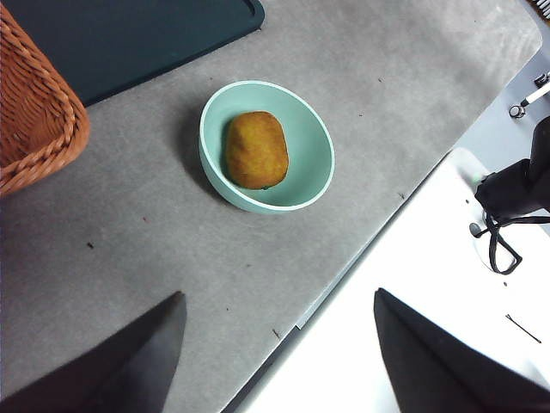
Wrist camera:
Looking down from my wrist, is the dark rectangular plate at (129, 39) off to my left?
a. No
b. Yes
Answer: b
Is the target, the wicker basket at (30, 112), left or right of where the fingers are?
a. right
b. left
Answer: b
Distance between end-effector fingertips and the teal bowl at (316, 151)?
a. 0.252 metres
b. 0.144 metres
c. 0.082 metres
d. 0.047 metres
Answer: a
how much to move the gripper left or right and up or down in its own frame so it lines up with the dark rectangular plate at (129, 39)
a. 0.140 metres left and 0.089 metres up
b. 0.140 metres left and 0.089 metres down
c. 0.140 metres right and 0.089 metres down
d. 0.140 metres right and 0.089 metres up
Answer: a
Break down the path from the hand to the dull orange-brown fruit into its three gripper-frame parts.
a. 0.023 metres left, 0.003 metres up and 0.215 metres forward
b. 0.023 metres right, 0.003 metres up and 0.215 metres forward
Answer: a
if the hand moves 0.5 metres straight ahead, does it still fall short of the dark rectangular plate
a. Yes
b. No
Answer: b
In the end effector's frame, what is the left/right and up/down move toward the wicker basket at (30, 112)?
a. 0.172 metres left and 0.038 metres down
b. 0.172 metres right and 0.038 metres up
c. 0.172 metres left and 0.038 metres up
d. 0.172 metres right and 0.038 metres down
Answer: c
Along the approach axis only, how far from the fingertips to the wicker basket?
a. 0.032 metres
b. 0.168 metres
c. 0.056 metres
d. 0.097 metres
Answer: b
